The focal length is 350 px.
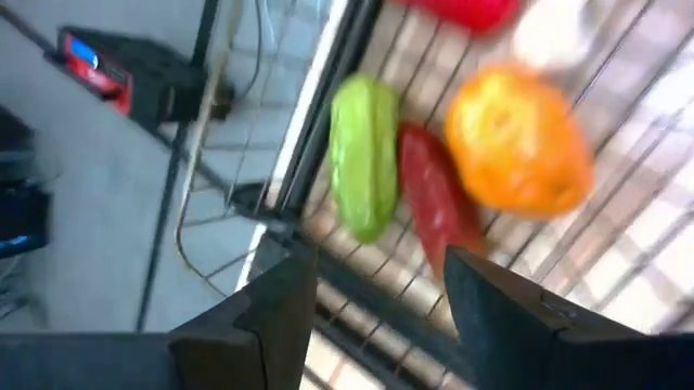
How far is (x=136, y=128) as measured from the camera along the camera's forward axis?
1.724 metres

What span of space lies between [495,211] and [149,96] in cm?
116.6

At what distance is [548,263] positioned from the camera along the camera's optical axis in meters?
0.237

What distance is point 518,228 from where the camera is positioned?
0.788 ft

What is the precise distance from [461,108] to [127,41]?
1.526 meters

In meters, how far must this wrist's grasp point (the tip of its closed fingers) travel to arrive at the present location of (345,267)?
0.192

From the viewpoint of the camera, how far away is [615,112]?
203 mm

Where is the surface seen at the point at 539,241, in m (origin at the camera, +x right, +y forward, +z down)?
(0.128, 0.236, 0.029)

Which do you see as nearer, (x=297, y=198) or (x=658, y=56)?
(x=658, y=56)

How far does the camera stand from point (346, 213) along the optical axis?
0.248 m

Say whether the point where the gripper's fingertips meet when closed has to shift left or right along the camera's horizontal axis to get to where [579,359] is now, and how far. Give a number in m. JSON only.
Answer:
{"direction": "right", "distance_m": 0.024}

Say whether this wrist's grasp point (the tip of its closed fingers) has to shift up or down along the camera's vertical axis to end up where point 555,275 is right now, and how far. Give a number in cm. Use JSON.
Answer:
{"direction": "down", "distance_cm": 3.3}

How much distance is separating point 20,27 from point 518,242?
2859 millimetres

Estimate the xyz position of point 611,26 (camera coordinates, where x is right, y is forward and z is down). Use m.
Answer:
(0.147, 0.196, -0.097)

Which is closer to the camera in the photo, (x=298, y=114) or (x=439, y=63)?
(x=439, y=63)

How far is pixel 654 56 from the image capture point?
0.623 ft

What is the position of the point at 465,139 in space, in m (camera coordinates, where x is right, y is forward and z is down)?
(0.063, 0.192, -0.032)

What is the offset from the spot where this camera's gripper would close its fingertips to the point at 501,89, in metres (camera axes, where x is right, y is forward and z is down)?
(0.069, 0.073, -0.076)

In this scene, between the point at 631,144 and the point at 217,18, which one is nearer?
the point at 631,144

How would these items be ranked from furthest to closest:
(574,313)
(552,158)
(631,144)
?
(631,144) → (552,158) → (574,313)

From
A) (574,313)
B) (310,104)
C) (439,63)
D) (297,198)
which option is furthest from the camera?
(297,198)

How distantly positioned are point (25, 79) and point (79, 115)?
56.4cm

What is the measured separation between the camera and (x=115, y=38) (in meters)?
1.286

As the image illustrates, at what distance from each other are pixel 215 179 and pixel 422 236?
1443 mm

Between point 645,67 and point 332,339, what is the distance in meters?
0.296

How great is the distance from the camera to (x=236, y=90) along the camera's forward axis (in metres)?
1.357

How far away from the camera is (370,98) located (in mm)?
227
